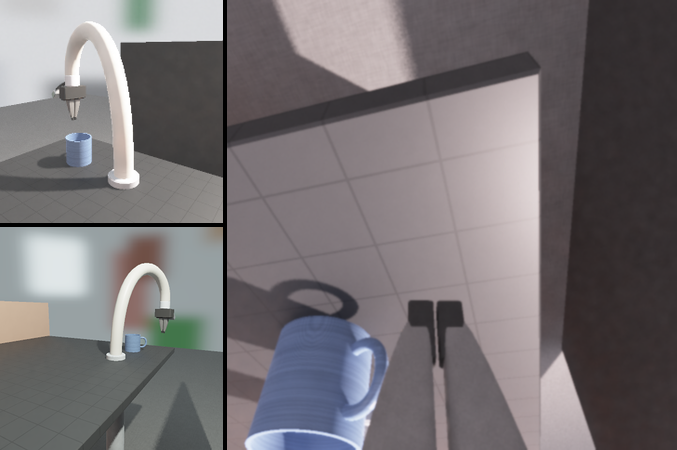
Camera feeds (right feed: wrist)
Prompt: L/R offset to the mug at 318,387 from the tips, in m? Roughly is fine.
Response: 0.08 metres left

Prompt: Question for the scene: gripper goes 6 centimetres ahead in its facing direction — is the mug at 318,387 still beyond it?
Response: No

